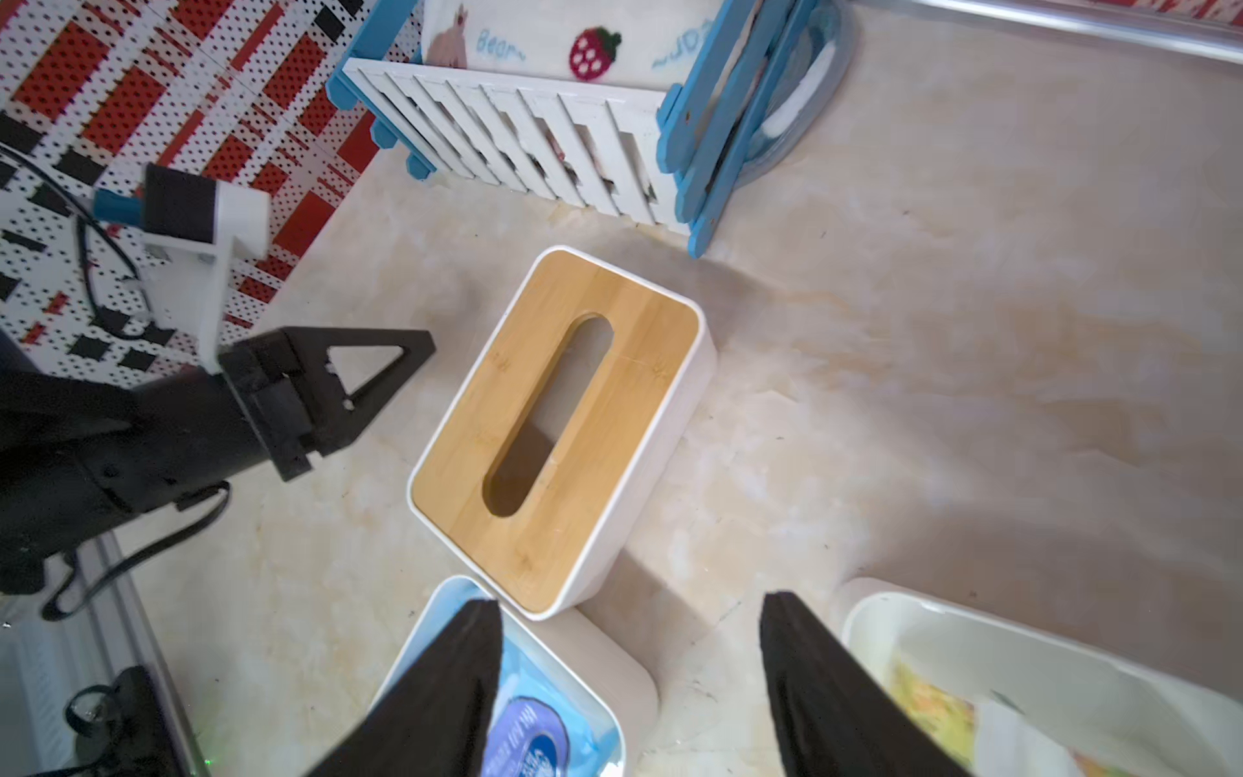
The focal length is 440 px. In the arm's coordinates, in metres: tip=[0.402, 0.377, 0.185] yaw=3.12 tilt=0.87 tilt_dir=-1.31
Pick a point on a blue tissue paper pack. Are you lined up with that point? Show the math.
Blue tissue paper pack: pixel (532, 741)
Spot straight below the gripper: (719, 588)
Error right in the picture ≈ -0.084 m
Error up in the picture ≈ -0.061 m
Picture right, in the arm's axes = (cos(yaw), sin(yaw)) = (cos(3.12), sin(3.12)) = (-1.000, 0.022)
Picture up, in the arm's axes = (-sin(yaw), cos(yaw)) = (-0.022, -1.000)
Move = error right · picture right + error up · picture up = -0.084 · (-1.000, 0.022) + (-0.061) · (-0.022, -1.000) = (0.085, 0.059) m
Goal = tip + move = (0.402, 0.377) + (0.085, 0.059) = (0.487, 0.436) m
Length of the move = √(0.085² + 0.059²) = 0.103 m
Lined up (within 0.02 m)? 0.103 ≥ 0.02, so no
